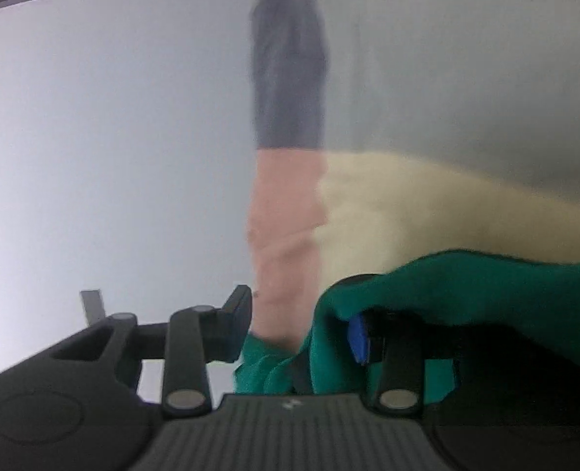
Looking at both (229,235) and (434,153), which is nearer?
(434,153)

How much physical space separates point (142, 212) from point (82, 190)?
0.273 metres

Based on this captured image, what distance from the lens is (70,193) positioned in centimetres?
127.1

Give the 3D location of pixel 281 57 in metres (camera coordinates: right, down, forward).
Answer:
(-0.007, -0.145, 0.275)

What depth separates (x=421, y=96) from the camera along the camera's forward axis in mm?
142

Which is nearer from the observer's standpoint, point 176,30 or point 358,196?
point 358,196

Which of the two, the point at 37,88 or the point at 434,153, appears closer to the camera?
the point at 434,153

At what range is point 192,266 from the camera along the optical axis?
1480mm

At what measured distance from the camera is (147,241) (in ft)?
4.608

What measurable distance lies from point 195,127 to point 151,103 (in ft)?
0.672

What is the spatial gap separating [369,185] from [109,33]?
1.474 meters

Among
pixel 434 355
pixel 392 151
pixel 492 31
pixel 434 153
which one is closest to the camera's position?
pixel 434 355

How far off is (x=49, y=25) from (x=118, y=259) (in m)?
1.042

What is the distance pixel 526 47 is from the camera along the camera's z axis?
0.285ft

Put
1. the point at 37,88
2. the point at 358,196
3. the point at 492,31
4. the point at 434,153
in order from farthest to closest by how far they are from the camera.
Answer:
1. the point at 37,88
2. the point at 358,196
3. the point at 434,153
4. the point at 492,31

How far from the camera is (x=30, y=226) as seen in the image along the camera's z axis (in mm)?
1239

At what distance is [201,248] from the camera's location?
4.838 feet

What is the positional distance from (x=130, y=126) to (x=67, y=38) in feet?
1.614

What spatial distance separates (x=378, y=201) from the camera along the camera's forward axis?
7.30 inches

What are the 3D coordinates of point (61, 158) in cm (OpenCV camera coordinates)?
(-91.0, -29.5, 123.0)

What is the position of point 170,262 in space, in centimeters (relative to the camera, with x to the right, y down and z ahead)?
(-49.1, 11.5, 144.9)

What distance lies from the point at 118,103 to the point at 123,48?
22.8cm

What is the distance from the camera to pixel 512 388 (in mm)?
54
